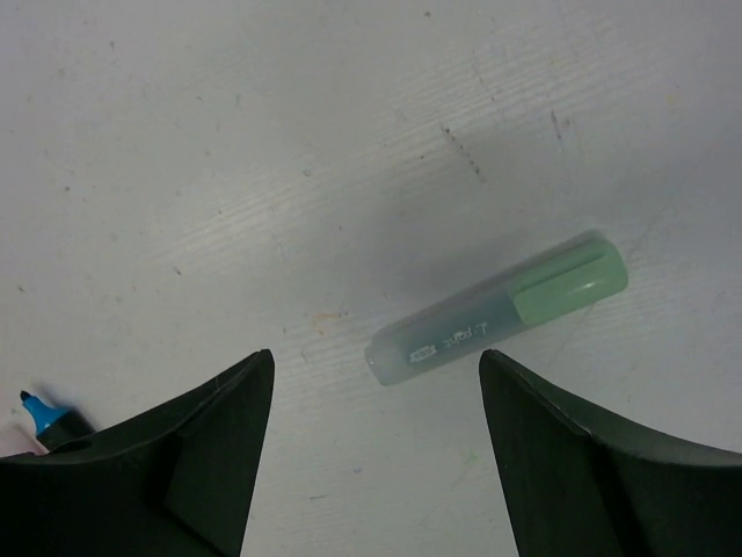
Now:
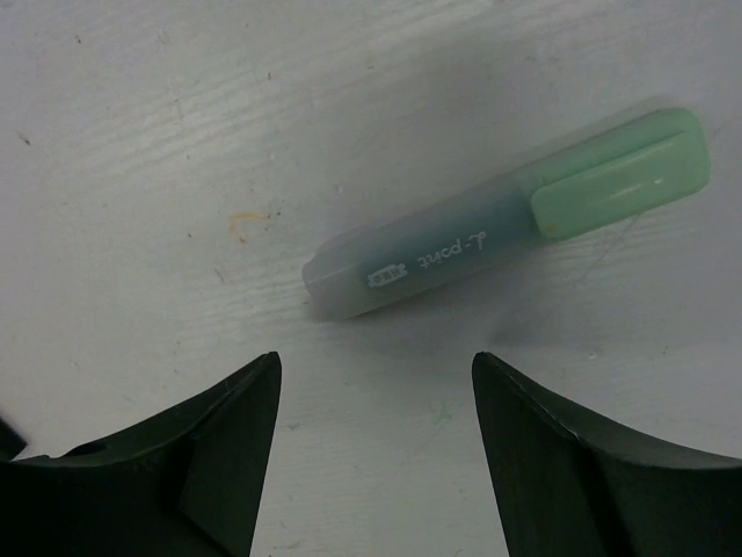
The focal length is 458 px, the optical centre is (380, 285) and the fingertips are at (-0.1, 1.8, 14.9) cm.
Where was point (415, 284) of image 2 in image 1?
[443, 359]
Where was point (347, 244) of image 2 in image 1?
[394, 332]
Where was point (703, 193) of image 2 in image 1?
[631, 289]
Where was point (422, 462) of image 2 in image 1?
[458, 496]
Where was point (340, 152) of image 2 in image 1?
[387, 273]
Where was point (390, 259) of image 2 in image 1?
[424, 342]
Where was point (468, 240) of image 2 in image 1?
[476, 328]
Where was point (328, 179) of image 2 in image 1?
[380, 290]
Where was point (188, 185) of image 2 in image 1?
[284, 296]
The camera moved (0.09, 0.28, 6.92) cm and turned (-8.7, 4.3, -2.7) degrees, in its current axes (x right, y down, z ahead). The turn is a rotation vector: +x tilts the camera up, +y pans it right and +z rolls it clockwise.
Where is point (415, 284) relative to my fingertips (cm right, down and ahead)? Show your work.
Same point in image 1: (443, 359)
Lens distortion: small
Corrected for the turn = (443, 359) rotated by (8.7, -4.3, 2.7) degrees = (406, 291)
Parallax in x = 406 - 415 = -9 px, too small to triangulate
Depth by eye: about 14.2 cm
Right of the camera = (x - centre x) * depth / focal length = (415 - 380) * 14.2 / 458 = 1.1 cm
Down from the camera = (y - centre y) * depth / focal length = (284 - 285) * 14.2 / 458 = 0.0 cm
Offset = (right, down, depth) - fingertips = (1.1, 0.0, 14.2) - (-0.1, 1.8, 14.9) = (1.2, -1.8, -0.7) cm
Between the fingers? maybe
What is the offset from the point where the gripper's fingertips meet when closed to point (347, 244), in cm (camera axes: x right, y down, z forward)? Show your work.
Same point in image 1: (394, 332)
Lens distortion: small
Corrected for the turn = (394, 332) rotated by (8.7, -4.3, 2.7) degrees = (359, 262)
Parallax in y = 262 - 244 = 18 px
Pixels from centre = 262 - 285 = -23 px
Depth = (focal length * move down - pixels from centre * move ahead) / parallax = (458 * 0.28 - (-23) * 6.92) / 18 = (128.24 - (-159.16)) / 18 = 287.4 / 18 = 16.0 cm
Right of the camera = (x - centre x) * depth / focal length = (347 - 380) * 16.0 / 458 = -1.2 cm
Down from the camera = (y - centre y) * depth / focal length = (244 - 285) * 16.0 / 458 = -1.4 cm
Offset = (right, down, depth) - fingertips = (-1.2, -1.4, 16.0) - (-0.1, 1.8, 14.9) = (-1.1, -3.2, 1.1) cm
Between the fingers? no
